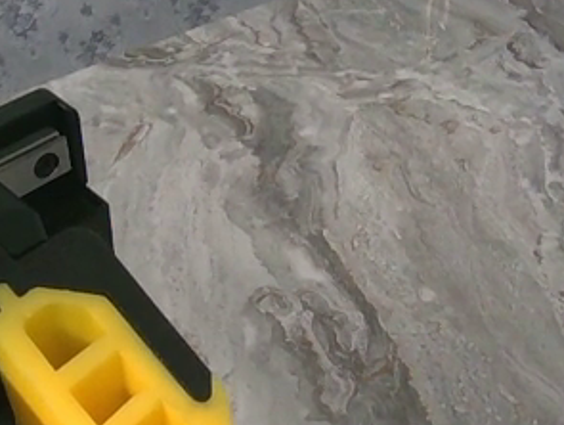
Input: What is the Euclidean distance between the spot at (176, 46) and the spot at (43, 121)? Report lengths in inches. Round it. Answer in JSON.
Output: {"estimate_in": 21}
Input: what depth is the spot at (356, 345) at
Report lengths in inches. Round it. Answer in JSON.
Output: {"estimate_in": 18}
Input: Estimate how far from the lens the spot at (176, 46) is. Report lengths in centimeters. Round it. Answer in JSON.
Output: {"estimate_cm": 67}
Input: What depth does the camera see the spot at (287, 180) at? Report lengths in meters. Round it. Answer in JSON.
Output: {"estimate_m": 0.55}
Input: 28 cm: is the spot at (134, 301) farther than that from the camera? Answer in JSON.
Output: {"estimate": false}
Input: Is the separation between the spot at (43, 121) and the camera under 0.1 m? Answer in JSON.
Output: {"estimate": false}
